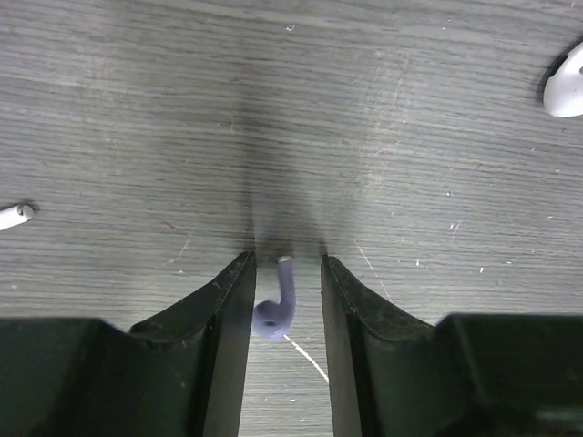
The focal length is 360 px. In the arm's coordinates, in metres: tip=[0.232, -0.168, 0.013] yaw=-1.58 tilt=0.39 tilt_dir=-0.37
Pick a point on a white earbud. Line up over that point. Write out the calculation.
White earbud: pixel (563, 88)
Spot straight below the gripper: (285, 257)
Offset right in the image ≈ 0.091 m
Offset up in the image ≈ 0.070 m
Image right, in the arm's axes = (cos(yaw), sin(yaw)) = (cos(-1.58), sin(-1.58)) = (-0.009, -1.000)
Image up, in the arm's axes = (-sin(yaw), cos(yaw)) = (1.000, -0.009)
Move = offset right * image right + offset up * image up = 0.091 * (-0.009, -1.000) + 0.070 * (1.000, -0.009) = (0.069, -0.092) m
Goal = tip + move = (0.232, -0.168) + (0.069, -0.092) = (0.301, -0.260) m
Distance to move = sqrt(0.069^2 + (-0.092)^2) = 0.115 m
Already lined up (within 0.02 m)? 0.115 >= 0.02, so no
